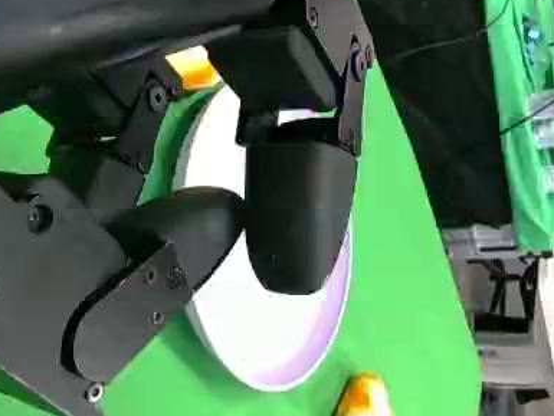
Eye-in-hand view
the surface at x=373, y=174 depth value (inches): 22
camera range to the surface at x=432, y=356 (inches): 25
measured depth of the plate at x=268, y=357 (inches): 14
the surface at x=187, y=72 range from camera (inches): 12
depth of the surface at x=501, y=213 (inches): 43
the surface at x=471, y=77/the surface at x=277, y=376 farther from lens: surface at x=471, y=77
